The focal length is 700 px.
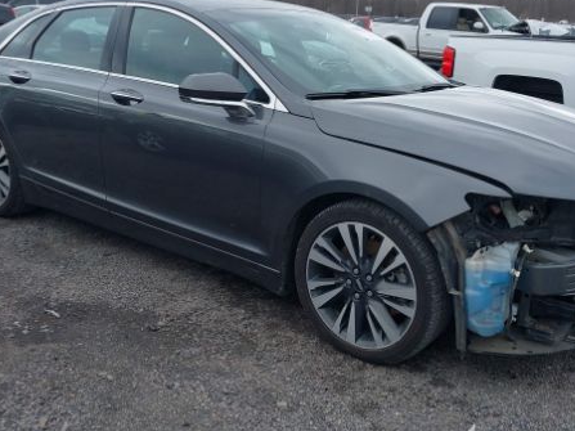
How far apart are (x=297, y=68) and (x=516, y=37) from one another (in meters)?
4.35

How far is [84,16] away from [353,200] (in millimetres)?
2493

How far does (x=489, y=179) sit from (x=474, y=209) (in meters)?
0.14

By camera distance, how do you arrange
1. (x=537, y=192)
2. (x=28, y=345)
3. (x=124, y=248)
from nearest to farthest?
(x=537, y=192)
(x=28, y=345)
(x=124, y=248)

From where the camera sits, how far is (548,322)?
3054 mm

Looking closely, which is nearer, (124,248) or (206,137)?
(206,137)

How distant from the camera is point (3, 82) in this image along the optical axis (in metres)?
4.92

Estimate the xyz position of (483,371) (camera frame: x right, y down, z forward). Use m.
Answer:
(0.91, 0.72, 3.25)

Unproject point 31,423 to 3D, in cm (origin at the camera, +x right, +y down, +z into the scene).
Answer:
(-100, 82, 284)

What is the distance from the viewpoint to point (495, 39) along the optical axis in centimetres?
718

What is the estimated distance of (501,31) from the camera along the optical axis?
681 inches

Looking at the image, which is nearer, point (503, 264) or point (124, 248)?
point (503, 264)

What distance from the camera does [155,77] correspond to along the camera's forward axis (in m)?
4.03

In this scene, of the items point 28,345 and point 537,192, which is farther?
point 28,345

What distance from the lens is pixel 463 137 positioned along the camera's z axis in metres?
3.06

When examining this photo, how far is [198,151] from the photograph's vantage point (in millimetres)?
3711

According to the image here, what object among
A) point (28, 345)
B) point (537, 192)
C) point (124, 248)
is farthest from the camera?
point (124, 248)

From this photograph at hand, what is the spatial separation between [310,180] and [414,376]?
1013 mm

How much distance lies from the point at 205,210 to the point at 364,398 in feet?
4.43

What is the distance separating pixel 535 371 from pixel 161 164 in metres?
2.22

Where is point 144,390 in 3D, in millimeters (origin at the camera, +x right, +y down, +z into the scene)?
(-610, 748, 3074)

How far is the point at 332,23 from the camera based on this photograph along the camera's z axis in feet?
14.9

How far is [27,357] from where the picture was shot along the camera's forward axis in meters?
3.34
